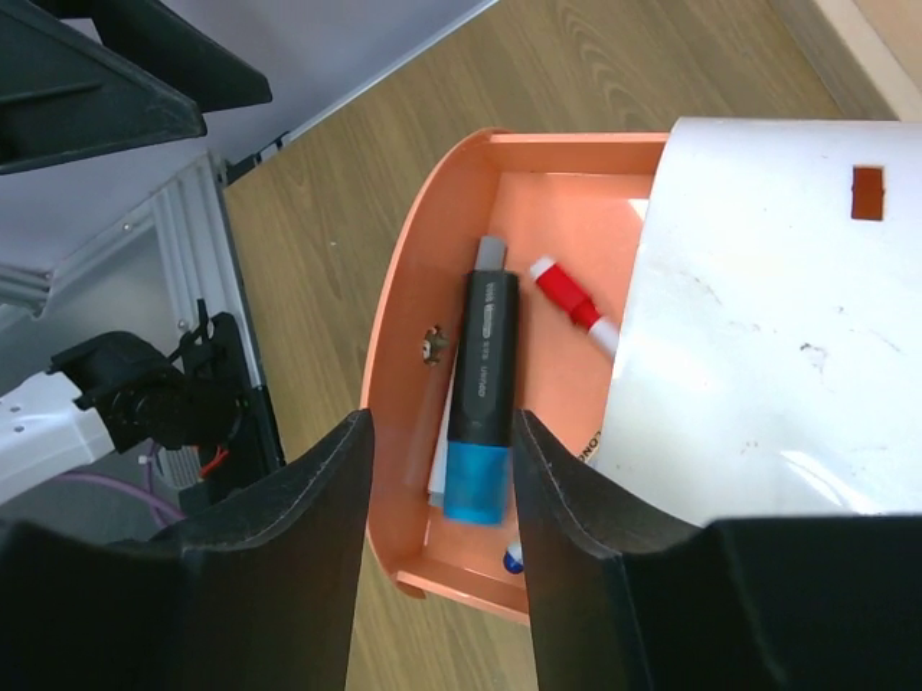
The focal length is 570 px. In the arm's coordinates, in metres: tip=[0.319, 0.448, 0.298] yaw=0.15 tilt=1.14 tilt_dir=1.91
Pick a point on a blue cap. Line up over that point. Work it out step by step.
Blue cap: pixel (479, 468)
Where the gripper would land: (608, 459)
Gap right in the image ~ -0.020 m
Gap up in the image ~ -0.010 m
Image right, in the arm's axes = (cos(yaw), sin(yaw)) = (cos(0.15), sin(0.15)) = (0.989, 0.149)
Image up, in the arm's axes = (-sin(yaw), cos(yaw)) = (-0.149, 0.989)
Move = gap right * image right + gap up * image up = -0.020 * (0.989, 0.149) + (-0.010) * (-0.149, 0.989) = (-0.018, -0.013) m
Target = tip + move = (0.319, 0.448) + (-0.018, -0.013) = (0.301, 0.435) m
Length of the move = sqrt((-0.018)**2 + (-0.013)**2) = 0.022 m
Lined up before moving (within 0.02 m)? 0.022 >= 0.02, so no
